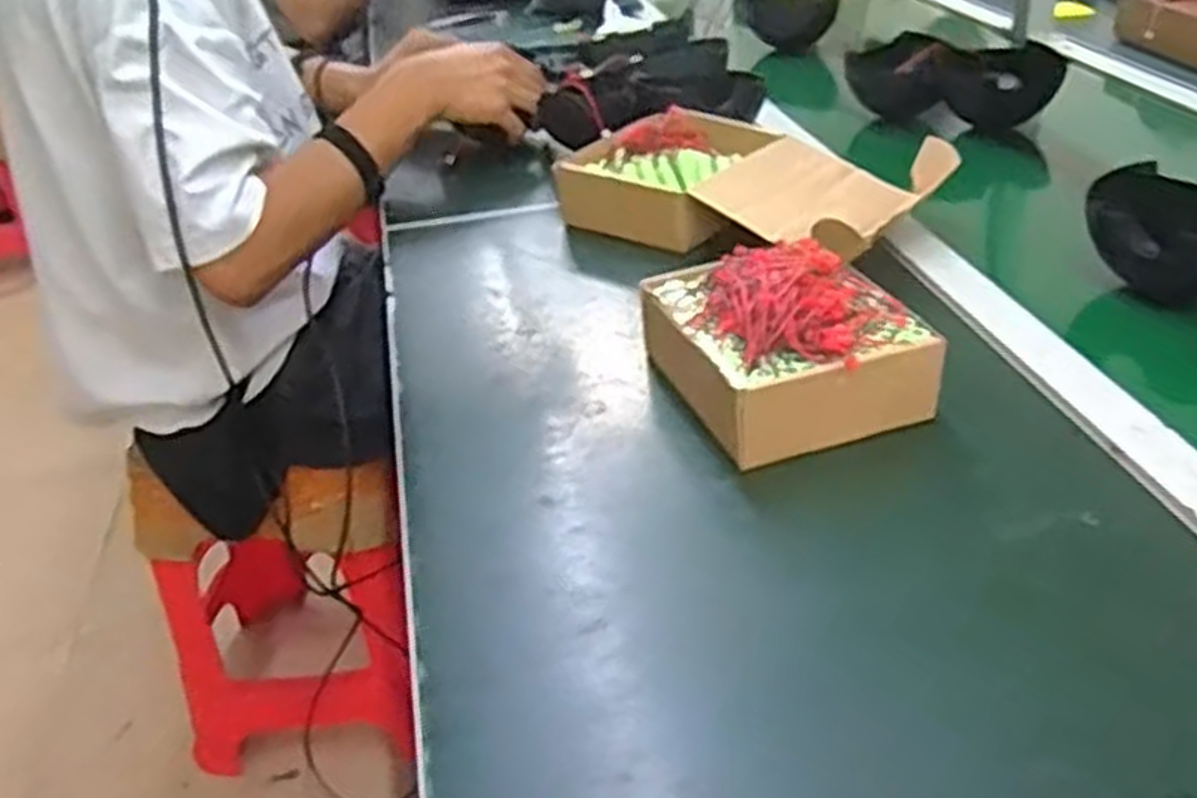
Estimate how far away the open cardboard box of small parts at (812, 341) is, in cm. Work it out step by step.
Opposite edges: (672, 389), (921, 320)
Physical size: about 16.2 cm
Apparent size = sqrt((921 - 672)^2 + (389 - 320)^2) = 258 px
Focal length: about 1040 px
Distance = focal length * physical size / apparent size = 1040 * 16.2 / 258 = 65.3 cm
